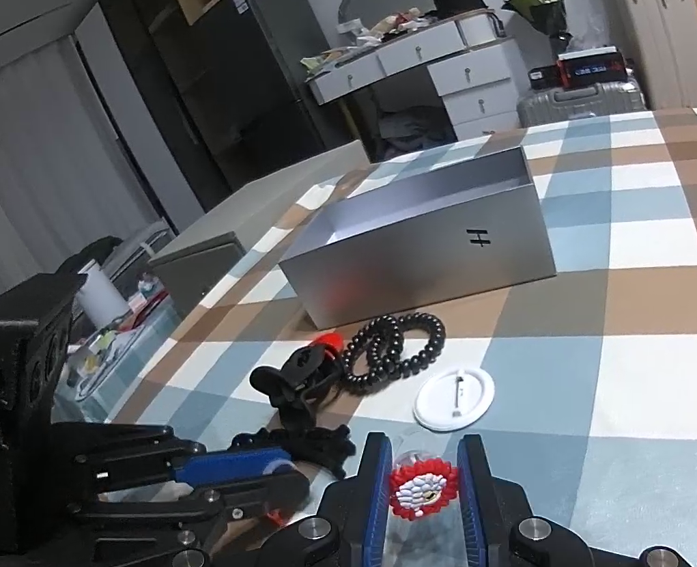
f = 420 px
closest between the surface at column 593, row 23 and the red-and-white flower pin at column 424, row 490: red-and-white flower pin at column 424, row 490
the surface at column 670, row 90/the surface at column 467, row 408 closer to camera: surface at column 467, row 408
the surface at column 593, row 64 depth from viewpoint (meters): 1.123
camera range to the surface at column 584, row 230 (meters): 0.273
the surface at column 89, row 192 depth (from camera) (meters): 2.965
the surface at column 507, row 127 depth (meters): 1.655
